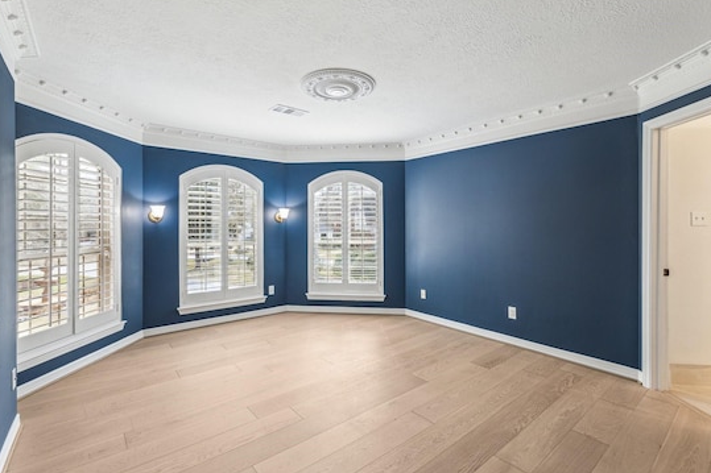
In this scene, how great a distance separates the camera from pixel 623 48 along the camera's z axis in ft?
7.85

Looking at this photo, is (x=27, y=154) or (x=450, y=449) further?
(x=27, y=154)

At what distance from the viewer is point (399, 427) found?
2.47m

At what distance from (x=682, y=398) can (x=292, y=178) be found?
4.82 m

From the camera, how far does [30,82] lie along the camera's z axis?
8.84ft

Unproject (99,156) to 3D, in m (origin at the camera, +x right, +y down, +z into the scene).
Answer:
(-2.60, -0.82, 3.46)

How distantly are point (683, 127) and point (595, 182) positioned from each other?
0.91m

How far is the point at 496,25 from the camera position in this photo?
2077 millimetres

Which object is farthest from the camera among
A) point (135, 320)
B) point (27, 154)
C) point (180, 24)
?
point (135, 320)

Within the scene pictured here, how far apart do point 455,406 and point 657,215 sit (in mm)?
2269

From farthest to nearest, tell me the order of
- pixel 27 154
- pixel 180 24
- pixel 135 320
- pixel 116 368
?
pixel 135 320 → pixel 116 368 → pixel 27 154 → pixel 180 24

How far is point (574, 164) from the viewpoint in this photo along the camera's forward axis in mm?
3548

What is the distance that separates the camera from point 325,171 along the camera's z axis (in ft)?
17.6

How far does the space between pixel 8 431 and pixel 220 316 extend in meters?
2.69

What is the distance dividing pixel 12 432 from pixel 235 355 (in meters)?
1.75

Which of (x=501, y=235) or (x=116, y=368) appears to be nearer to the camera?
(x=116, y=368)

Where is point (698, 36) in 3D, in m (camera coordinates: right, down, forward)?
(2.14, -1.26, 2.25)

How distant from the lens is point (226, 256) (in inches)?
190

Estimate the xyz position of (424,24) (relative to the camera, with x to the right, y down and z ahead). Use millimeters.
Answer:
(396, -1244, 2028)

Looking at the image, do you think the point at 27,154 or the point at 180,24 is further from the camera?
the point at 27,154

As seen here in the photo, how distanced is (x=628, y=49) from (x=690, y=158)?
1.64m

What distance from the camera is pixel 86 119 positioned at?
10.7 feet

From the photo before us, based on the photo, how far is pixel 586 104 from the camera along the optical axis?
11.2 ft
